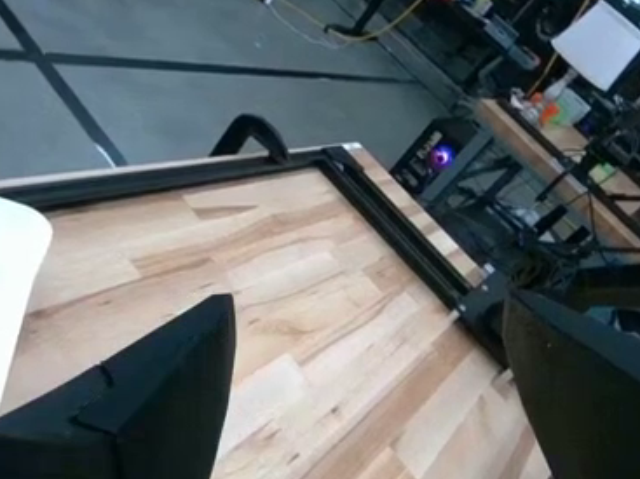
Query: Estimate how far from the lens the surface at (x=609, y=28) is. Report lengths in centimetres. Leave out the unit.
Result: 201.3
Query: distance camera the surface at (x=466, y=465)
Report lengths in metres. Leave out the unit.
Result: 0.616
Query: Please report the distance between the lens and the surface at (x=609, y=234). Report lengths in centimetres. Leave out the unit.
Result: 195.9
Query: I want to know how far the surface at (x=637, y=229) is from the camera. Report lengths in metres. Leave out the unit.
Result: 2.059
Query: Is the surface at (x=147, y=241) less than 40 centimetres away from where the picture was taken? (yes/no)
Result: No
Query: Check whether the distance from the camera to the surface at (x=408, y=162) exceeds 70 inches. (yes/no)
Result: Yes
